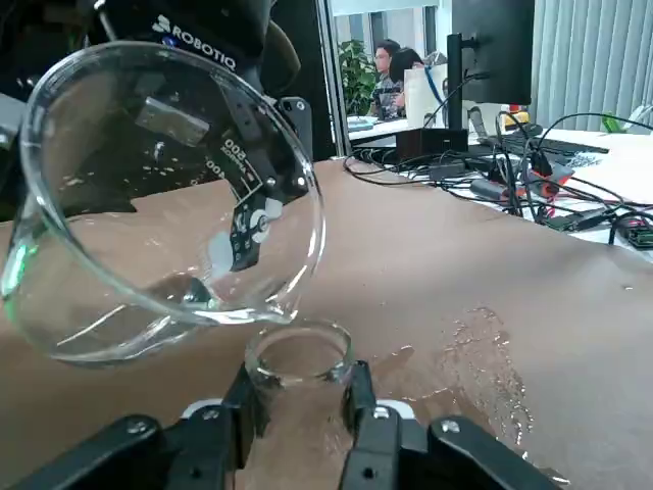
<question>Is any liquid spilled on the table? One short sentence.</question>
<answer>Yes, there is clear liquid spilled on the table.</answer>
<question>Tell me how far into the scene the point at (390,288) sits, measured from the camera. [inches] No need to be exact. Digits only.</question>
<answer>18</answer>
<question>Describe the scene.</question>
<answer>A black gripper holds a small clear glass container over a brown work surface, while a larger glass vessel is tilted above it. There are clear splashes on the surface to the right. In the background are a white desk with a monitor and tangled cables, and people sitting further back.</answer>
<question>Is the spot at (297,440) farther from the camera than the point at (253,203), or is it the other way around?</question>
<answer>point at (253,203)</answer>
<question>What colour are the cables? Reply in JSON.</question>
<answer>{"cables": "black"}</answer>
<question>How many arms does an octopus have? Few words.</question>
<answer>Eight arms.</answer>
